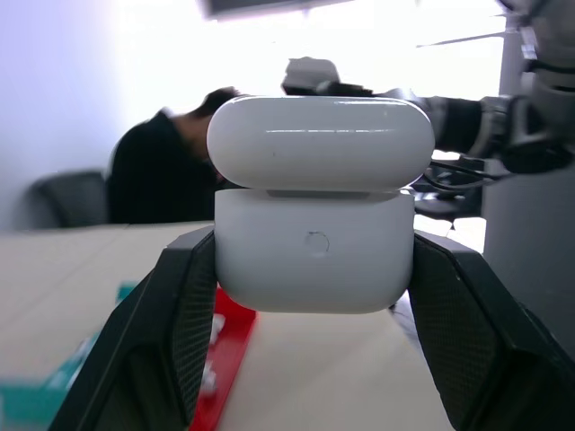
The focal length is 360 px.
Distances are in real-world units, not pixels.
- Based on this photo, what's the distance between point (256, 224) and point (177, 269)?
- 0.9 in
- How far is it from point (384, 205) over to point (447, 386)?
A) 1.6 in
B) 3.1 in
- A) 1.6 in
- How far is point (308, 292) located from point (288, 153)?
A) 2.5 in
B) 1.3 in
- B) 1.3 in
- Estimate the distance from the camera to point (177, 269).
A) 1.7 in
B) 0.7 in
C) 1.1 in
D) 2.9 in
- D) 2.9 in
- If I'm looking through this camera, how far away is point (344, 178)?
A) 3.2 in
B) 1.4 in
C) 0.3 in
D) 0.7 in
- A) 3.2 in
